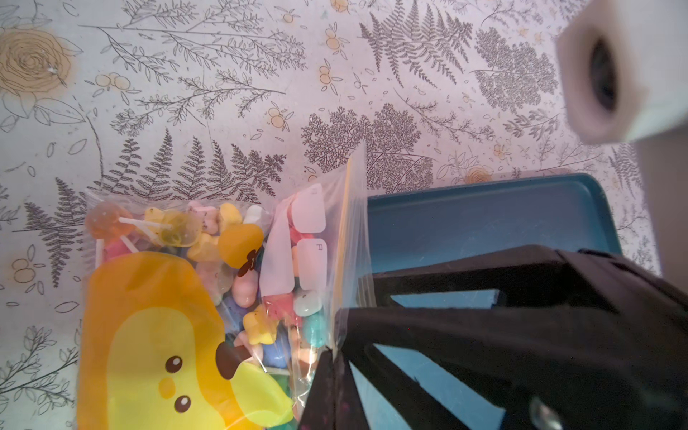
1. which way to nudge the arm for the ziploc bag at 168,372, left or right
Left
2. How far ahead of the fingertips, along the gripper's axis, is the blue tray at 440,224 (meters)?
0.138 meters
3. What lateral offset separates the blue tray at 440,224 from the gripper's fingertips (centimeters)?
Right 9.8 centimeters
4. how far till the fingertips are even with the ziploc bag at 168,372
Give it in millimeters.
11 millimeters
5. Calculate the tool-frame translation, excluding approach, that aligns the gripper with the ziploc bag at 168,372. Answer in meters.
Left 0.080 meters / down 0.024 meters
